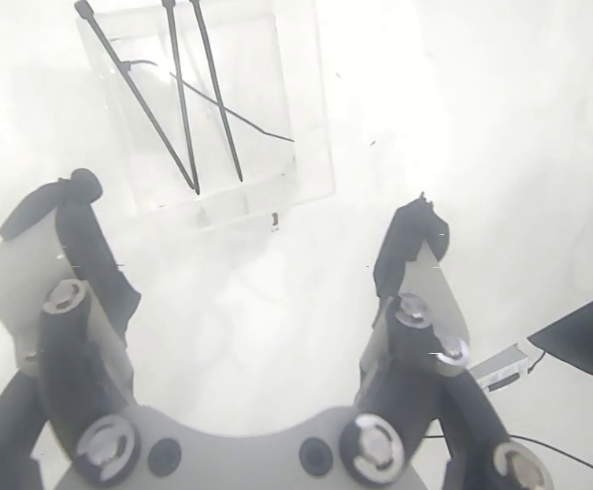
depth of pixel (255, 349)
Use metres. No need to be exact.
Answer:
0.25 metres
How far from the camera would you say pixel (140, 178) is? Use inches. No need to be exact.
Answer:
7 inches
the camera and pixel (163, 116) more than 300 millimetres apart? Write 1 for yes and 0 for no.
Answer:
0
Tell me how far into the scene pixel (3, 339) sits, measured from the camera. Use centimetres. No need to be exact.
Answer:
18 centimetres
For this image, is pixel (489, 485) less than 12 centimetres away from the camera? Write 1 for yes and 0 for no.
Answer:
1
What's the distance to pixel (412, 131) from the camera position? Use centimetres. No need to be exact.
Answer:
23 centimetres
